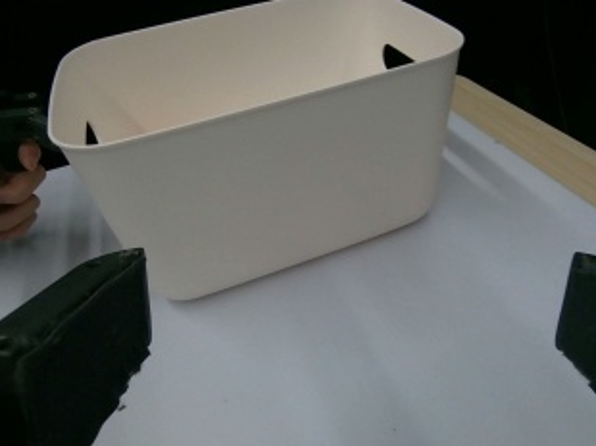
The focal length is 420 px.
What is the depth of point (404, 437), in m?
0.233
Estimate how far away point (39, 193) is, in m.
0.457
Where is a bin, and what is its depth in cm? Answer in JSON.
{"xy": [247, 120], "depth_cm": 23.0}
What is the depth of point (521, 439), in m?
0.225
